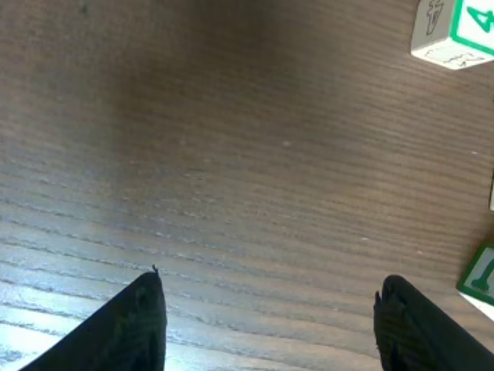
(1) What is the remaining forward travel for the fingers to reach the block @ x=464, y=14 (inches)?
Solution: Close to 5.0 in.
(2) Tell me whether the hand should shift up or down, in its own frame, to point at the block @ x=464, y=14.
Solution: Shift up.
